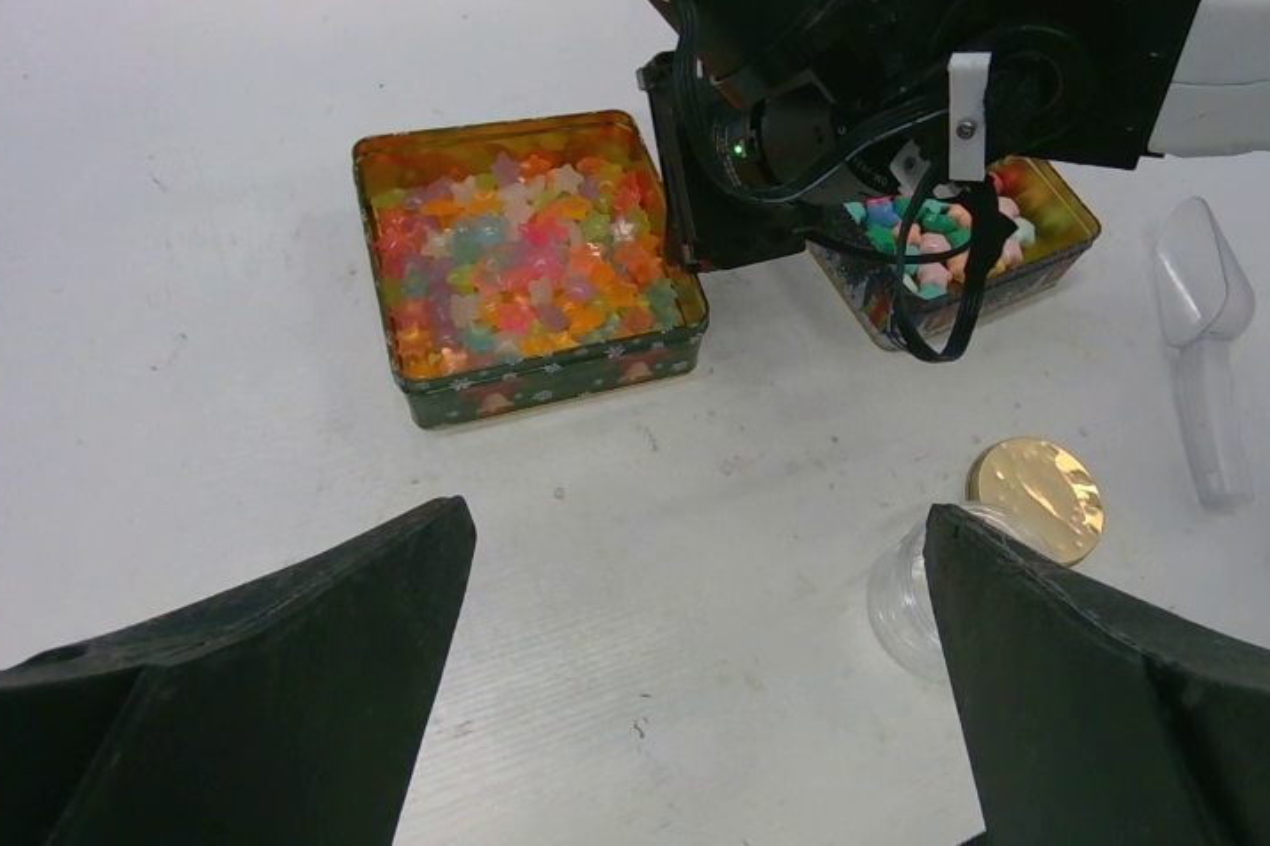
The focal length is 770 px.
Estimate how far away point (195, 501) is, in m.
0.386
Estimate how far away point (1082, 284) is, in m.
0.562
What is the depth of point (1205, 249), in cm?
58.0
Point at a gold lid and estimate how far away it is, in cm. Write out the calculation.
Pixel: (1033, 481)
Edges: (988, 451), (1099, 537)
Apparent size = sqrt((1099 - 988)**2 + (537 - 451)**2) = 140 px
Physical size ~ 8.2 cm
Distance = focal length * physical size / apparent size = 770 * 8.2 / 140 = 45.1 cm
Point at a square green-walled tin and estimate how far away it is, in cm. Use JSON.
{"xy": [399, 162], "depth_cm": 46.0}
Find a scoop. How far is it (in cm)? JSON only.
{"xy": [1205, 295], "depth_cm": 56.6}
